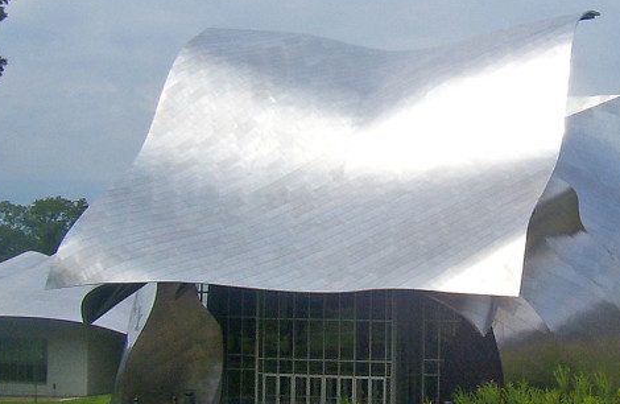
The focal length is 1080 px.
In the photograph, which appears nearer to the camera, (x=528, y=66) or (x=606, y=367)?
(x=606, y=367)

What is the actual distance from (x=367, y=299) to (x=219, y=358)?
6932mm

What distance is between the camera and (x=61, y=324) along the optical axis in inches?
2023

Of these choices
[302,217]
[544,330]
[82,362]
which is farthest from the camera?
[82,362]

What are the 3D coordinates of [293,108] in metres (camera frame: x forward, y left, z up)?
(38.65, 0.59, 3.32)

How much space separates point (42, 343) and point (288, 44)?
19.4 m

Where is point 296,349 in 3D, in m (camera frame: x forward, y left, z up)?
(35.53, 0.45, -4.84)

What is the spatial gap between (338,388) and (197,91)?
12702 millimetres

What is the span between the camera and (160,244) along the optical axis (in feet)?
108

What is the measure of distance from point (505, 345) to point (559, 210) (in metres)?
5.25

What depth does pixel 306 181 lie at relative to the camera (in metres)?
35.0

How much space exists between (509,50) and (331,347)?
11820 millimetres

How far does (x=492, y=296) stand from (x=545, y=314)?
1.41 metres

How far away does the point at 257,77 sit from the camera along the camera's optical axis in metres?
40.7

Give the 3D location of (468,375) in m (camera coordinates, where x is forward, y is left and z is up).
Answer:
(34.54, -5.11, -5.58)

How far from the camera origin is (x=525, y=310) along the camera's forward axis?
27.5 m

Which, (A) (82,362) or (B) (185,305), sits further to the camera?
(A) (82,362)

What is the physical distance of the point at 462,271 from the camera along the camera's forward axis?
27.3 meters

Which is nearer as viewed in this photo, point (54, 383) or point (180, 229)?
point (180, 229)

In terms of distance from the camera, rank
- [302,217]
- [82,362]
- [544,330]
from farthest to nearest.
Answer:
[82,362]
[302,217]
[544,330]

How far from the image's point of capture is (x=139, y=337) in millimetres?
37586

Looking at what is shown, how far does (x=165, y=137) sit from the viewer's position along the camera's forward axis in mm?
38478

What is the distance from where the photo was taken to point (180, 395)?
3897 cm
